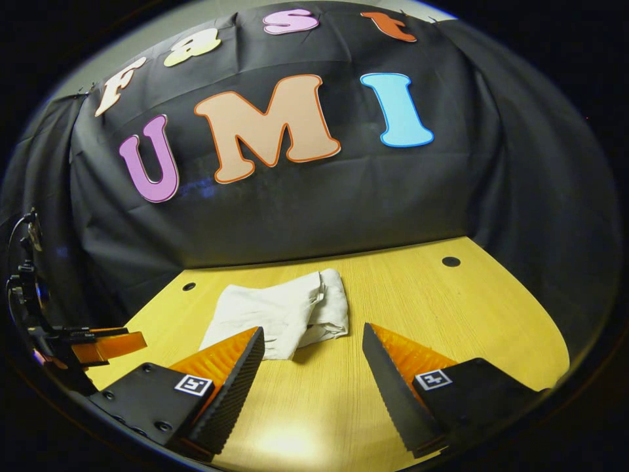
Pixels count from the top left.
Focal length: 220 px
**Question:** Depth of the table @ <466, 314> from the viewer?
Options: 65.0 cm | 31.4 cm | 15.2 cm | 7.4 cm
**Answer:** 31.4 cm

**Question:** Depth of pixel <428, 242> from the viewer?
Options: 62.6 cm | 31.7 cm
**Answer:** 62.6 cm

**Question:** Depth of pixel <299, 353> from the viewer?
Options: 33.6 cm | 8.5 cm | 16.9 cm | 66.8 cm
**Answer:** 33.6 cm

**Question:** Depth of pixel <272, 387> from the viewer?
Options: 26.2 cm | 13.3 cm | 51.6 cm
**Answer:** 26.2 cm

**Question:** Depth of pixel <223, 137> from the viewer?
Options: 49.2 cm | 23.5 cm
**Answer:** 49.2 cm

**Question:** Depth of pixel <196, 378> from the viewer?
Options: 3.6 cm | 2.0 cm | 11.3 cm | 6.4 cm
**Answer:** 6.4 cm

